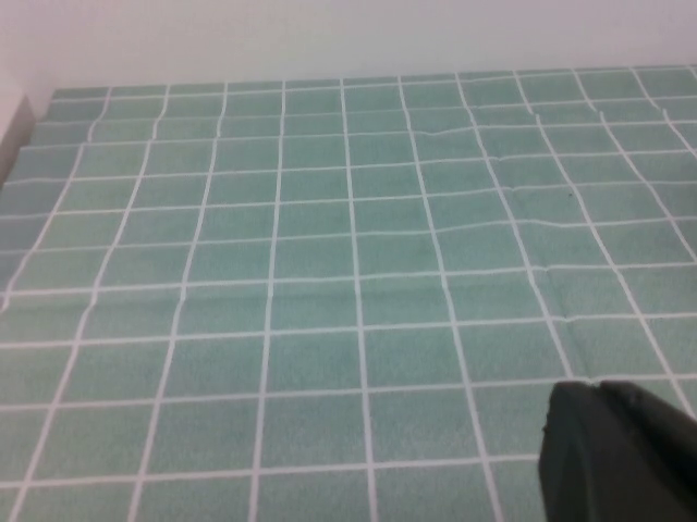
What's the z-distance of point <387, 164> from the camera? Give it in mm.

About 470 millimetres.

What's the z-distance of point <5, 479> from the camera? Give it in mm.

About 291 millimetres.

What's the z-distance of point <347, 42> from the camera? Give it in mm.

About 552 millimetres.

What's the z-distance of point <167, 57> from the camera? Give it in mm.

About 551 millimetres.

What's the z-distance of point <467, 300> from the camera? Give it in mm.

About 357 millimetres.

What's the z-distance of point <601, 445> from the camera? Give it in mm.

About 89 millimetres.

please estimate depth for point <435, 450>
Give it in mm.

The camera is 287 millimetres from point <435, 450>.

